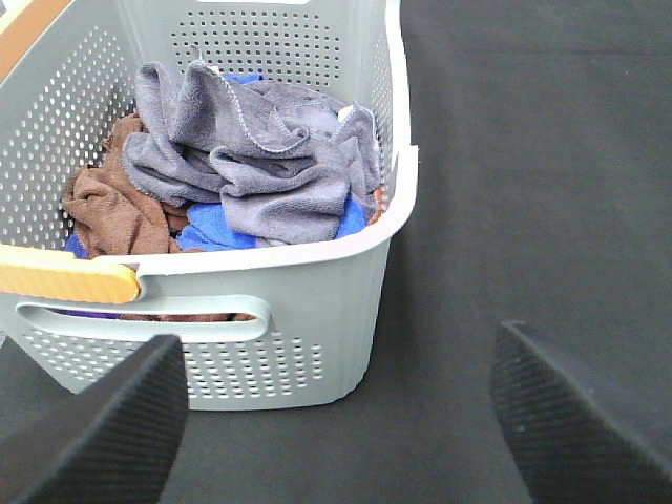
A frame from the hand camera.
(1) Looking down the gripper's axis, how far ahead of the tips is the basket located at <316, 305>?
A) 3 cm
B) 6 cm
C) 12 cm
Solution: C
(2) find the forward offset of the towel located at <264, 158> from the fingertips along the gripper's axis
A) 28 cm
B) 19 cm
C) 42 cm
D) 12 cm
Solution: A
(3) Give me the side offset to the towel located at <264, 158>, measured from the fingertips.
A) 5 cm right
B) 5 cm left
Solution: B
